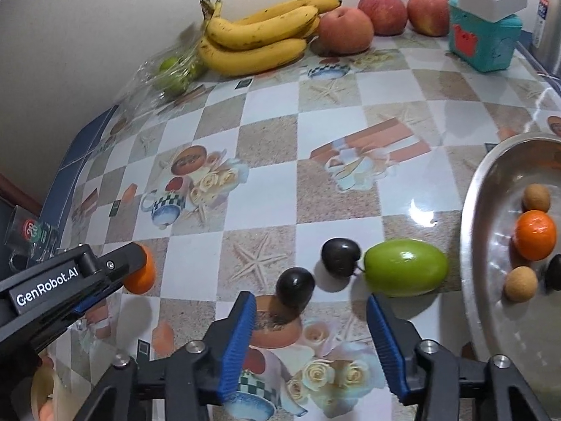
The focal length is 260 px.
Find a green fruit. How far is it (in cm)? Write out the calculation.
Pixel: (405, 267)
Edges: (405, 238), (405, 297)
Size in the image = 297 - 238 = 59 px
Real size ≈ 3.5 cm
Depth = focal length * real size / size in the image = 260 * 3.5 / 59 = 15.4 cm
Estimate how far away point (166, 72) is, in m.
0.298
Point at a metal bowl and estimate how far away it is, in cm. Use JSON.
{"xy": [500, 177], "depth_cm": 15.8}
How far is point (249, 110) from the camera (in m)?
0.271
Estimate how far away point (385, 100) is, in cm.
23.1
